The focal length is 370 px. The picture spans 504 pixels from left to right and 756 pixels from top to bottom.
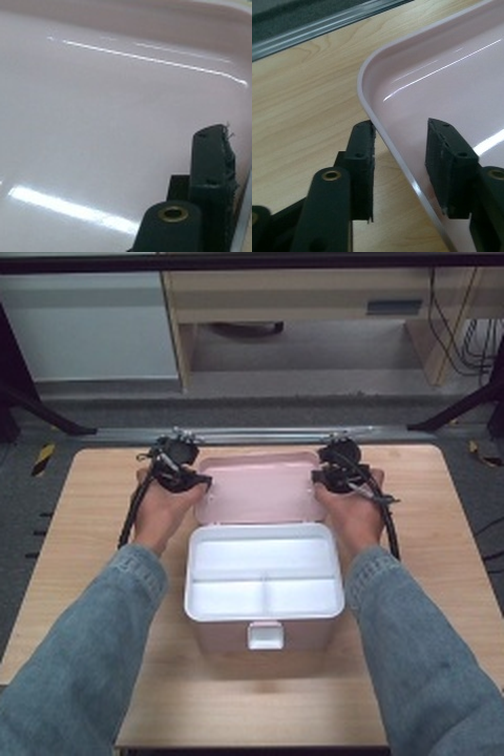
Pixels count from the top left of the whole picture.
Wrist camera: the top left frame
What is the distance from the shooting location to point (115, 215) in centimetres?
16.7

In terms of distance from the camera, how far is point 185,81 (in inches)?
7.10

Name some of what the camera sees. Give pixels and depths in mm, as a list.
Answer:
- lid [27,99]: 202 mm

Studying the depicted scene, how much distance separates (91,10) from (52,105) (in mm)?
51

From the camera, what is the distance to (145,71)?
0.622 ft

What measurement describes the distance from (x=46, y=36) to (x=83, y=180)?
8.5 centimetres

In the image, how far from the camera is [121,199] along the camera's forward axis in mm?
169

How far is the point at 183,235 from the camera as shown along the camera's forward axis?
0.064 m

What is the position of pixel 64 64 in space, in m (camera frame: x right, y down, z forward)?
(-0.030, -0.032, 0.205)

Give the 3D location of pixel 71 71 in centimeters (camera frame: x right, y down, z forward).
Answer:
(-2.7, -2.8, 20.3)

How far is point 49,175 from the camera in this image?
18.3cm

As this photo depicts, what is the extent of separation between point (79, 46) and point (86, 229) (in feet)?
0.317

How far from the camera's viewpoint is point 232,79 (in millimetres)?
172

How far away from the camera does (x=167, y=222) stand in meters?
0.069

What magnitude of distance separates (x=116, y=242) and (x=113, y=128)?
54 millimetres
